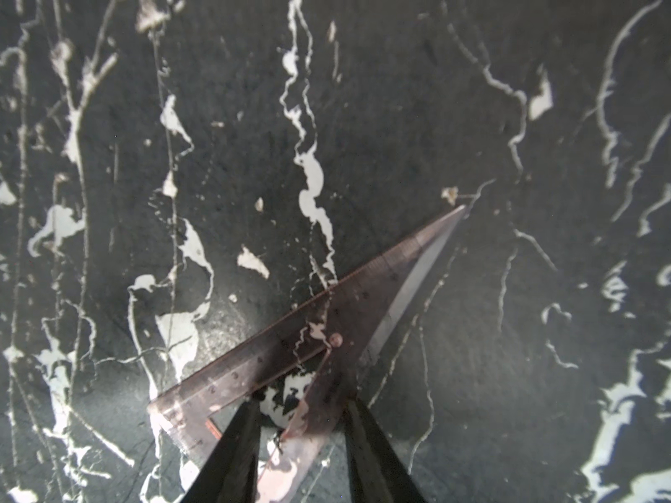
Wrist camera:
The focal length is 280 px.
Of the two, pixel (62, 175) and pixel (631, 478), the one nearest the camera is pixel (62, 175).
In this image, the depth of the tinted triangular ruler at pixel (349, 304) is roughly 90 mm.
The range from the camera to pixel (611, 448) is 108 mm.
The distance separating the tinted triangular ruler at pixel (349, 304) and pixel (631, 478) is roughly 117 mm.
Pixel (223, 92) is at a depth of 75 mm.
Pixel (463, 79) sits 79 mm from the camera.
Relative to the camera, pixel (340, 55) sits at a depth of 76 mm.
